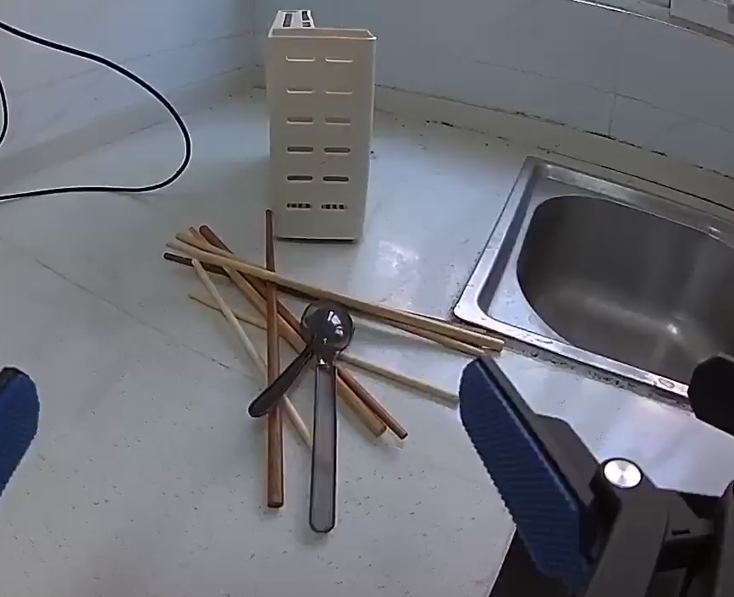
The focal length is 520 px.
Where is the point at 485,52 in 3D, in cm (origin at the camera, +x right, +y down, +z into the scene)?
(18.3, -33.7, 66.8)

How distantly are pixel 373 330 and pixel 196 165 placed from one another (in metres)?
0.320

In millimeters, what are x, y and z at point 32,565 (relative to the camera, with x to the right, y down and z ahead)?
(-141, 130, 179)

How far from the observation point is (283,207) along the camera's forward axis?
0.405 meters

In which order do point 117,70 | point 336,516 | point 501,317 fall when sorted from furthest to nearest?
point 117,70
point 501,317
point 336,516

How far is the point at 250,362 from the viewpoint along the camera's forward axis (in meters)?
0.312

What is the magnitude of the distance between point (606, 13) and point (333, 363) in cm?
59.8

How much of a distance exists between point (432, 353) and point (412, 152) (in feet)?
1.183

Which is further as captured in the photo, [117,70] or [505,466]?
[117,70]

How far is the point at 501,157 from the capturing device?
0.643 metres

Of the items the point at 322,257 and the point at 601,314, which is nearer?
the point at 322,257

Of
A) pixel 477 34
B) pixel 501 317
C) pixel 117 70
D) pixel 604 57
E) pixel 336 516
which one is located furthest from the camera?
pixel 477 34

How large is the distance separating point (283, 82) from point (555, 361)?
0.272 metres

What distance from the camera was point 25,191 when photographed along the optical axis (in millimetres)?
456

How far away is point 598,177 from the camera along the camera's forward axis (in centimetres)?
62.4

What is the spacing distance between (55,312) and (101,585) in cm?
21.1

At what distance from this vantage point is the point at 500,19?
0.634 m

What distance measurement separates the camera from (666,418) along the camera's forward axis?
30.1cm

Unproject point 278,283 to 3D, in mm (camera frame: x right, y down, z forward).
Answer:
(-62, -11, 361)

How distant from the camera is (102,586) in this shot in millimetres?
182

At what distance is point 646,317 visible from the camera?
624 millimetres

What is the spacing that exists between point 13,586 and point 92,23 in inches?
23.25

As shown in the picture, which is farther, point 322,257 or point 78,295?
point 322,257
